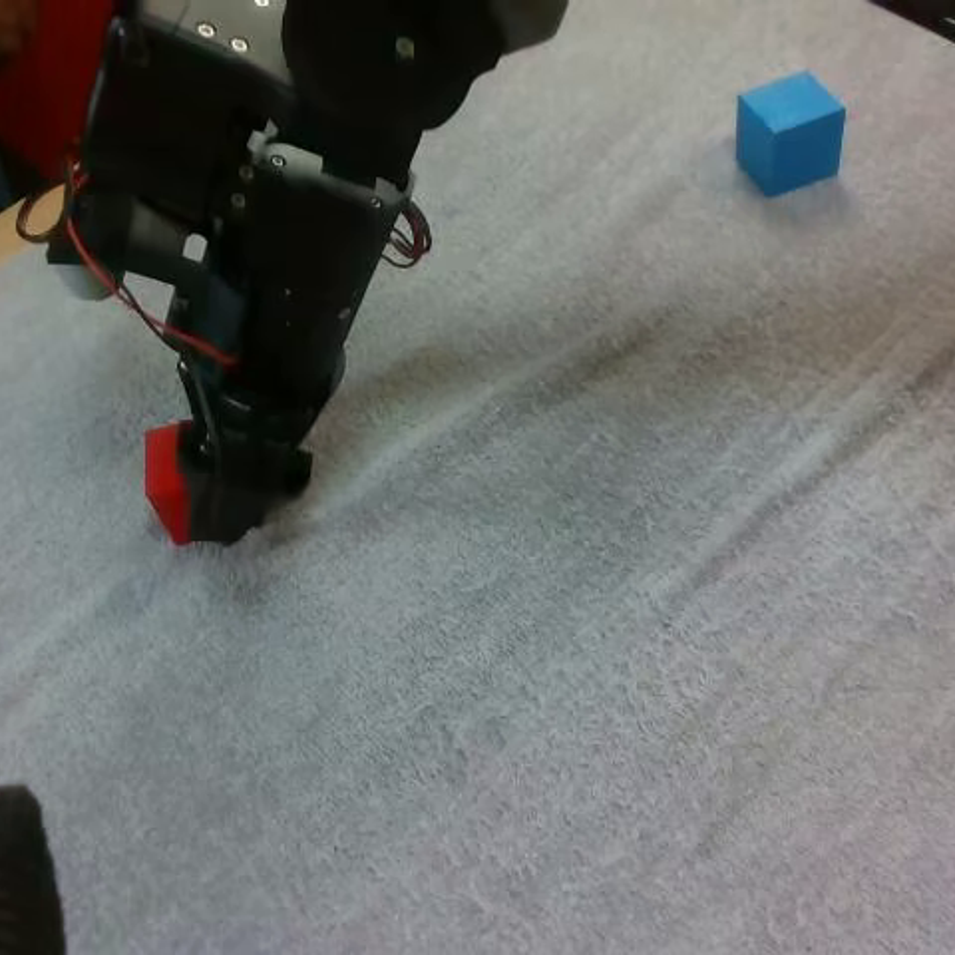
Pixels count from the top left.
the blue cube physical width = 53 mm
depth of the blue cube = 568 mm
